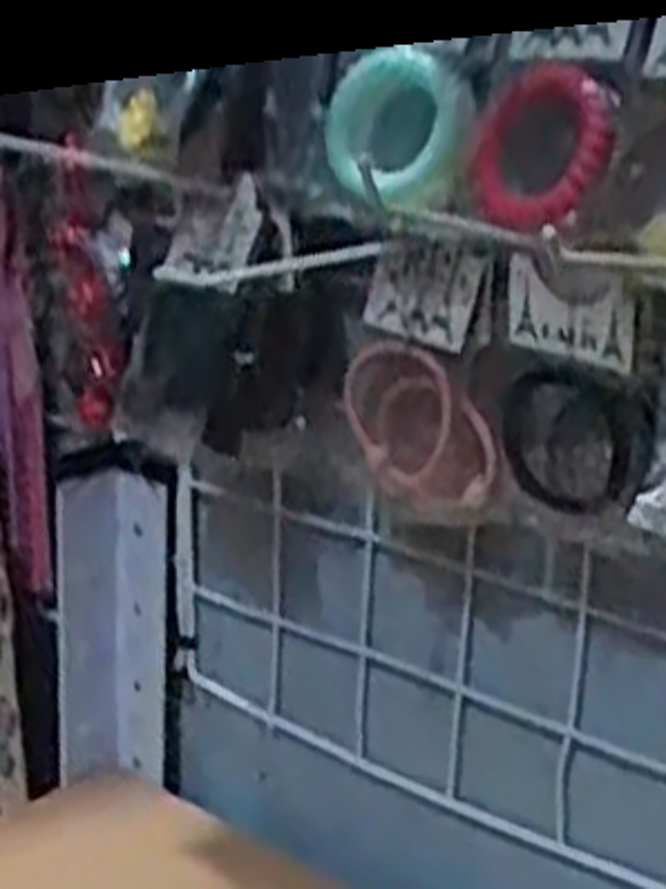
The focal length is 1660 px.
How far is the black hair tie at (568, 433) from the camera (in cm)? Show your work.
Opposite edges: (501, 437), (655, 437)
Actual size: about 5.1 cm
Apparent size = 655 - 501 = 154 px
Depth = focal length * actual size / apparent size = 1660 * 5.1 / 154 = 55.0 cm
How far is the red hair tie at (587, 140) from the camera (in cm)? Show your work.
Opposite edges: (540, 62), (539, 230)
Actual size: about 5.2 cm
Apparent size = sqrt((540 - 539)^2 + (230 - 62)^2) = 168 px
Depth = focal length * actual size / apparent size = 1660 * 5.2 / 168 = 51.4 cm
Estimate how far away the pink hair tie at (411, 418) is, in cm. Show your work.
Opposite edges: (374, 341), (472, 518)
Actual size: about 7.1 cm
Apparent size = sqrt((472 - 374)^2 + (518 - 341)^2) = 202 px
Depth = focal length * actual size / apparent size = 1660 * 7.1 / 202 = 58.3 cm
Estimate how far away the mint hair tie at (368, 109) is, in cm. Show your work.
Opposite edges: (394, 46), (395, 203)
Actual size: about 5.3 cm
Apparent size = sqrt((395 - 394)^2 + (203 - 46)^2) = 157 px
Depth = focal length * actual size / apparent size = 1660 * 5.3 / 157 = 56.0 cm
